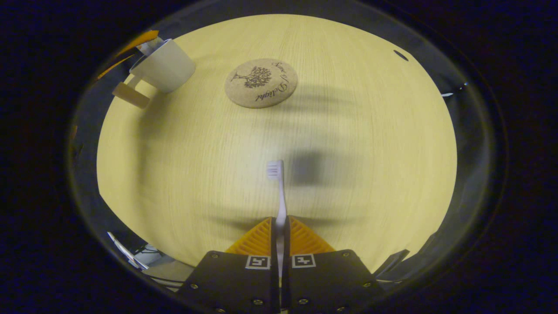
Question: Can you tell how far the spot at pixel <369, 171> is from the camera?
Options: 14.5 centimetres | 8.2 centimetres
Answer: 14.5 centimetres

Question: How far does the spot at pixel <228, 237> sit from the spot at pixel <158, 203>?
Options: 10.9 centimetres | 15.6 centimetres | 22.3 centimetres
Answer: 15.6 centimetres

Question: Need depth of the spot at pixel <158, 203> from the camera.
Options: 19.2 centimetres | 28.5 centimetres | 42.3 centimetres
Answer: 19.2 centimetres

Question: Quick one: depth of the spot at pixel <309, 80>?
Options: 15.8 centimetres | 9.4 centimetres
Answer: 15.8 centimetres

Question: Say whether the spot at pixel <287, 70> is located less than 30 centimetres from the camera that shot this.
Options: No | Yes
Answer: Yes

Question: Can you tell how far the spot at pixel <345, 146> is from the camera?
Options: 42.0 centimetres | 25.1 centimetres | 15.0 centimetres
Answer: 15.0 centimetres

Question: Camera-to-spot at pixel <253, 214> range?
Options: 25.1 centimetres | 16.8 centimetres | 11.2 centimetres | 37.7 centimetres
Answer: 16.8 centimetres

